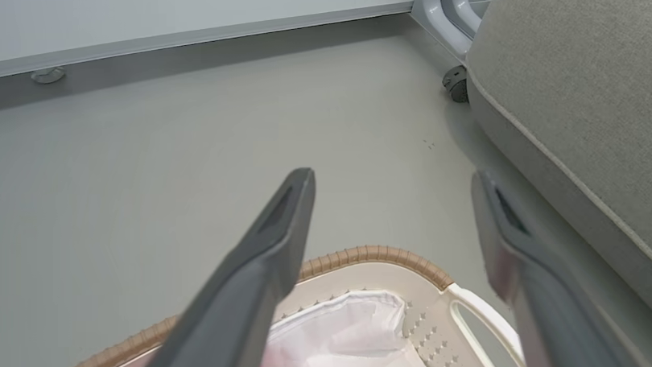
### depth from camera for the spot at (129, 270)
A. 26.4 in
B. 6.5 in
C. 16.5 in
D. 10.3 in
C

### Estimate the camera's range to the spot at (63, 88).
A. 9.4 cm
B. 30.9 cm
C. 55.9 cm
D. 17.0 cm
C

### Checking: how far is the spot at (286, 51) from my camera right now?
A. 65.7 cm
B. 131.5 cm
A

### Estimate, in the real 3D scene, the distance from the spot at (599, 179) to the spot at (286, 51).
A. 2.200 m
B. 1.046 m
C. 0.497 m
C

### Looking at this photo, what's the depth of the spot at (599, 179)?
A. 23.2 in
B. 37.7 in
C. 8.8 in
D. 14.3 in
D

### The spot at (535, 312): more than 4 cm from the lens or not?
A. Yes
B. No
A

